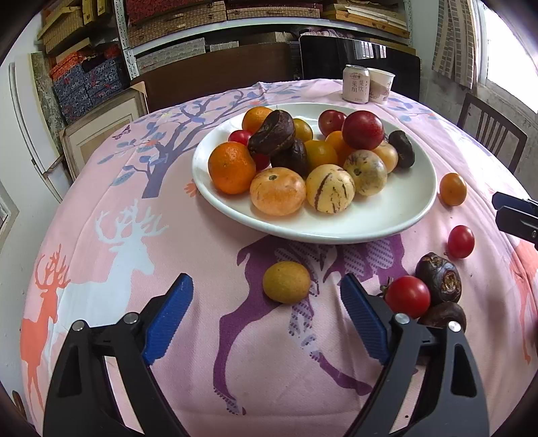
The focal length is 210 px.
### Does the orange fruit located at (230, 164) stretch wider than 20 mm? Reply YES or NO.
YES.

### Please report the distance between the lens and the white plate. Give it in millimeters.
157

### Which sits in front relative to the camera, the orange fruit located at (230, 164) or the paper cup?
orange fruit

